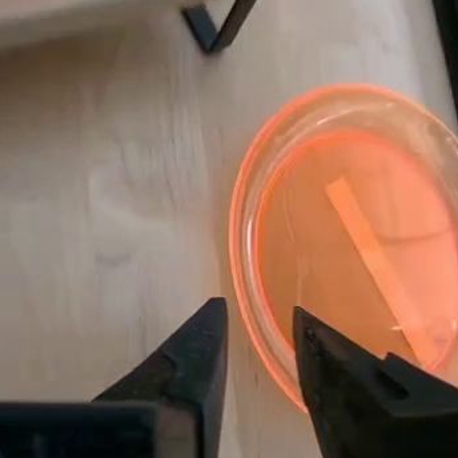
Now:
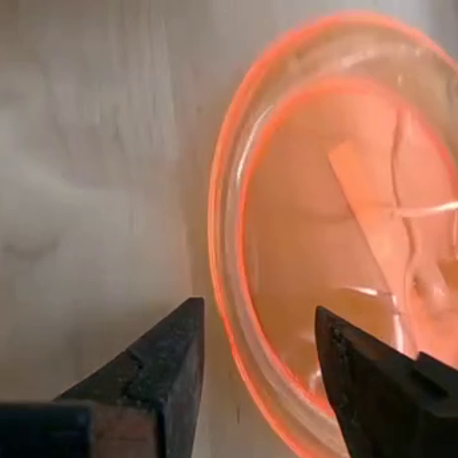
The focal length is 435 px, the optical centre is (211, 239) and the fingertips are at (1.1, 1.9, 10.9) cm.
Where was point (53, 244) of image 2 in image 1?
[127, 256]
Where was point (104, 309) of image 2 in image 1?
[159, 303]
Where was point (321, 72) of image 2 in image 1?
[315, 129]
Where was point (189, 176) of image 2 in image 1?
[217, 209]
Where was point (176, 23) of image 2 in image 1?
[207, 100]
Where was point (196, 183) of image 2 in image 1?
[222, 213]
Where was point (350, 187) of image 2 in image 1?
[340, 213]
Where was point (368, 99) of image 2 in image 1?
[359, 146]
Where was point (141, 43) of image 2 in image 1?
[182, 116]
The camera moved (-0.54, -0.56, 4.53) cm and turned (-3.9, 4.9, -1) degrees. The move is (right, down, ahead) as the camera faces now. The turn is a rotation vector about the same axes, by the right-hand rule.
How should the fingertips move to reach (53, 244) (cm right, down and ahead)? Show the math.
Match in image 1: (127, 256)
Lens distortion: small
Corrected for the turn = (127, 256) rotated by (3.9, -4.9, 1) degrees = (88, 225)
Shift in x = 88 - 53 = 35 px
Pixels from centre = 88 - 211 = -123 px
Depth = (focal length * move right - pixels from centre * move ahead) / shift = (435 * (-0.54) - (-123) * 4.53) / 35 = (-234.9 - (-557.19)) / 35 = 322.29 / 35 = 9.2 cm
Right of the camera = (x - centre x) * depth / focal length = (53 - 211) * 9.2 / 435 = -3.3 cm
Down from the camera = (y - centre y) * depth / focal length = (244 - 239) * 9.2 / 435 = 0.1 cm
From the fingertips = (right, down, depth) - fingertips = (-3.3, 0.1, 9.2) - (1.1, 1.9, 10.9) = (-4.4, -1.8, -1.7) cm
Between the fingers? no
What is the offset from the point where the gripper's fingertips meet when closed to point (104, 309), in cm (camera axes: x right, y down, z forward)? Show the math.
Match in image 1: (159, 303)
Lens distortion: small
Corrected for the turn = (159, 303) rotated by (3.9, -4.9, 1) degrees = (120, 272)
Shift in y = 272 - 309 = -37 px
Pixels from centre = 272 - 239 = 33 px
Depth = (focal length * move down - pixels from centre * move ahead) / shift = (435 * (-0.56) - 33 * 4.53) / (-37) = (-243.6 - 149.49) / (-37) = -393.09 / (-37) = 10.6 cm
Right of the camera = (x - centre x) * depth / focal length = (104 - 211) * 10.6 / 435 = -2.6 cm
Down from the camera = (y - centre y) * depth / focal length = (309 - 239) * 10.6 / 435 = 1.7 cm
From the fingertips = (right, down, depth) - fingertips = (-2.6, 1.7, 10.6) - (1.1, 1.9, 10.9) = (-3.7, -0.2, -0.3) cm
Between the fingers? maybe
